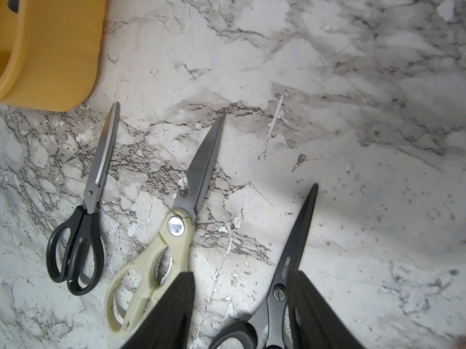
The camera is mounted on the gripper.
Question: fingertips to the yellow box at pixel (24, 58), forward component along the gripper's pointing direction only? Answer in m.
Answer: Around 0.084 metres to go.

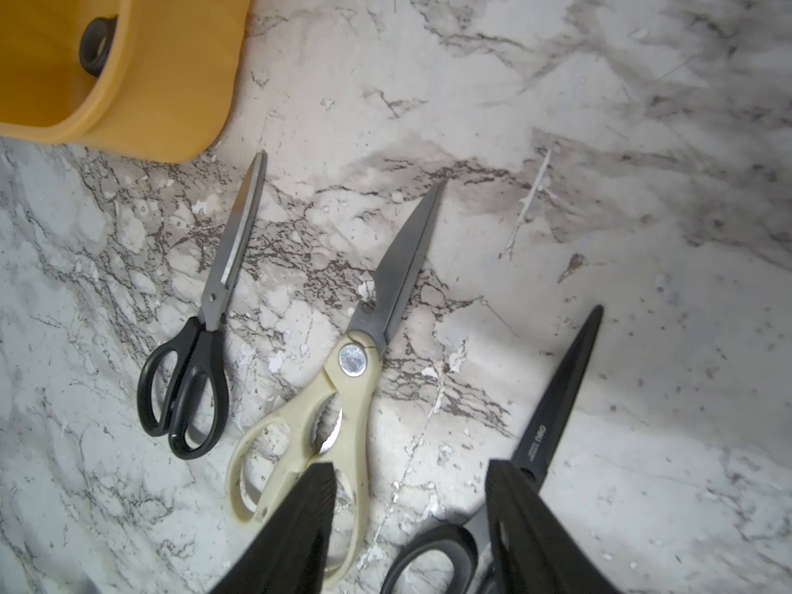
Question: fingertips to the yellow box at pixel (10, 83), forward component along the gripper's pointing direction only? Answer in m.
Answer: Around 0.139 metres to go.

